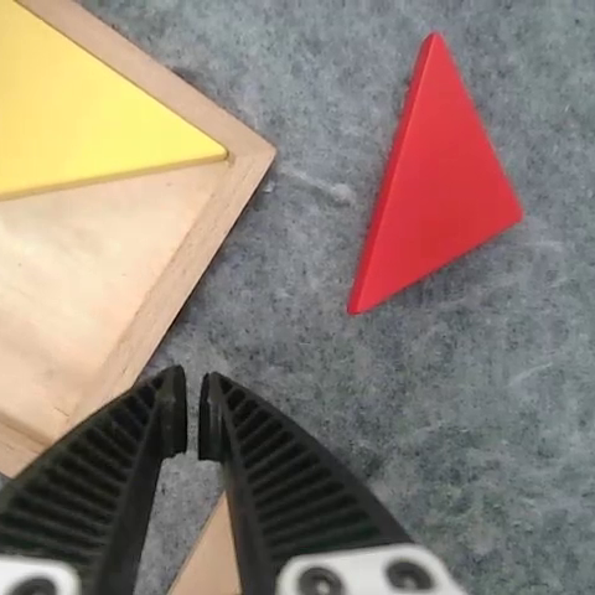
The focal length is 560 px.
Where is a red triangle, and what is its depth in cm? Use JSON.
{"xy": [438, 187], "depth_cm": 18.4}
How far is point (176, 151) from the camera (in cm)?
16.7
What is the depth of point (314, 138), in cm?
18.3
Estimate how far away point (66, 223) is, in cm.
16.6
